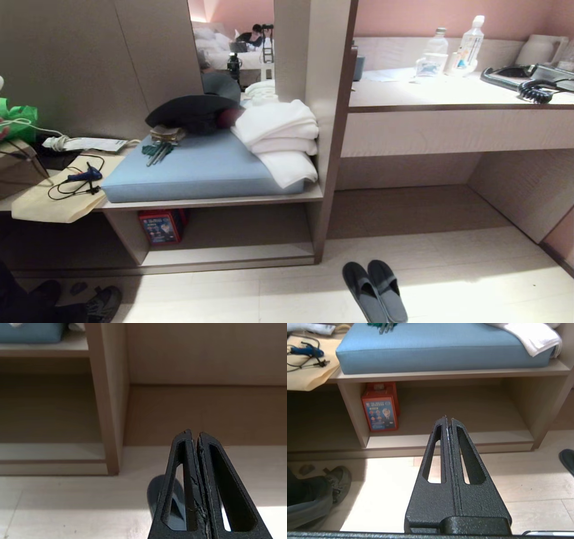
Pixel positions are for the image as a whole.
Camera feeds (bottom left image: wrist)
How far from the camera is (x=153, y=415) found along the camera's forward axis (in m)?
1.196

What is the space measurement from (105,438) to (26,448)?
28.4 centimetres

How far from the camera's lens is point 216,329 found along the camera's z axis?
46.51 inches

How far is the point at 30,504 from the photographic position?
0.907 meters

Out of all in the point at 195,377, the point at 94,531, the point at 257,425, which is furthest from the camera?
the point at 195,377

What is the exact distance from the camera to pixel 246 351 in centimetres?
123.7

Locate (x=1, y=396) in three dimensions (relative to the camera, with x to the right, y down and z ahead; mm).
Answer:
(-539, -131, 1189)

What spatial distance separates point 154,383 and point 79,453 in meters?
0.563

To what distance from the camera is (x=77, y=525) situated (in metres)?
0.844

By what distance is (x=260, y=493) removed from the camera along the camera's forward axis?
2.920 ft

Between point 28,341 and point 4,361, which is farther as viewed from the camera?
point 4,361

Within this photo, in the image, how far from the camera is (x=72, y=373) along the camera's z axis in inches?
50.59

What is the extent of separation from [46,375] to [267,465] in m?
0.948

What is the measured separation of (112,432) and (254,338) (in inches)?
29.54

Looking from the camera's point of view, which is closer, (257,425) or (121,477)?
(121,477)

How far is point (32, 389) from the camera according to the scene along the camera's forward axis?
120.8 cm

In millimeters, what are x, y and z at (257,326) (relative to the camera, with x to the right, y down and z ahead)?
(459, -421, 1163)

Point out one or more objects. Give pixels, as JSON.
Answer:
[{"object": "slipper", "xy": [154, 495]}]
